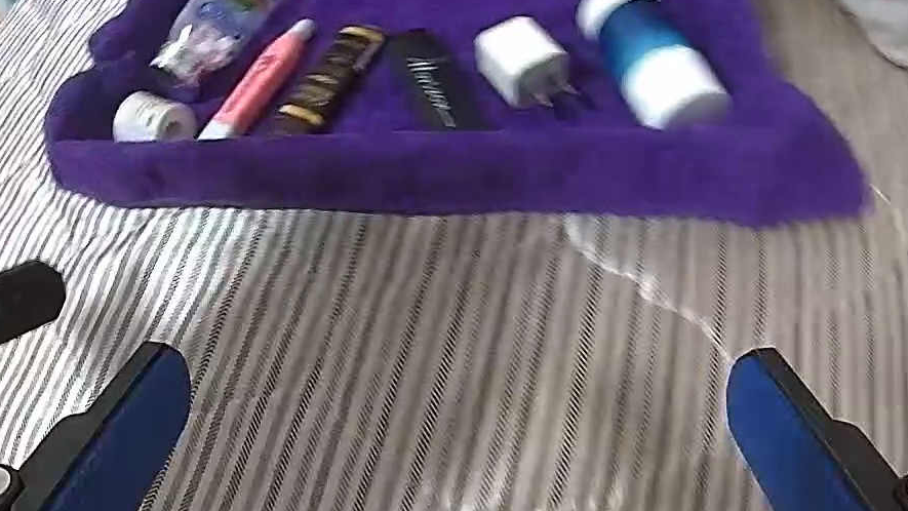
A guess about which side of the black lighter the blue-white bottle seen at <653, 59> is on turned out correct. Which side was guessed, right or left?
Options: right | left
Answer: right
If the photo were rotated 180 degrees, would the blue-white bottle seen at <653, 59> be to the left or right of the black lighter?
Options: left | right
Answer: left
